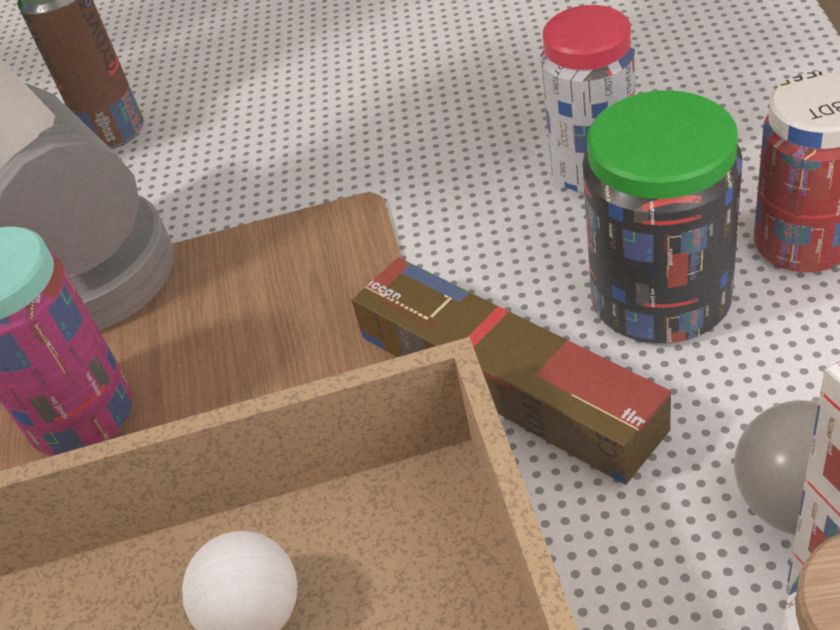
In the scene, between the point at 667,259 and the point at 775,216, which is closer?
the point at 667,259

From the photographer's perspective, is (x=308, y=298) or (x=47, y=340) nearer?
(x=47, y=340)

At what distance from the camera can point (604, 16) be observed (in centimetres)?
67.7

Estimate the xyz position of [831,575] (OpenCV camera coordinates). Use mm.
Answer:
(154, 98, 398)

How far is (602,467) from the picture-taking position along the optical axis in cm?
57.5

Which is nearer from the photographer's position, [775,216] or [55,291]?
[55,291]

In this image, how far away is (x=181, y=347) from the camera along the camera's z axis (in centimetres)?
69.9

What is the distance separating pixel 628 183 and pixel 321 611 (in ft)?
0.896

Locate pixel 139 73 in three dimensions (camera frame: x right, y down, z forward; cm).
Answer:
(-25.1, -21.6, 95.0)

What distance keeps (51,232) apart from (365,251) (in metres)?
0.205

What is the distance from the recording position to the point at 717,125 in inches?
22.34

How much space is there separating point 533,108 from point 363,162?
0.138 metres

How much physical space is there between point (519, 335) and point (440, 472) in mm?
90

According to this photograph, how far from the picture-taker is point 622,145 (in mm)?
569

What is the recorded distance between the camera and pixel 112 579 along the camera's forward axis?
580mm

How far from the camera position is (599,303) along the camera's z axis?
64.3cm

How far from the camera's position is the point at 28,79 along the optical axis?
0.974 meters
